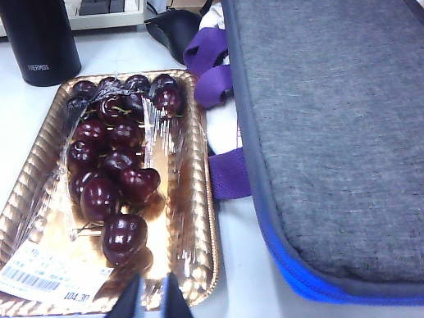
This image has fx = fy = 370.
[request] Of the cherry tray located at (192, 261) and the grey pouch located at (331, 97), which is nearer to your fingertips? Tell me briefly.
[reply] The answer is the cherry tray.
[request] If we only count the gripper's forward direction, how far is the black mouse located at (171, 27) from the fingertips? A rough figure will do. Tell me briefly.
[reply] 39 cm in the pointing direction.
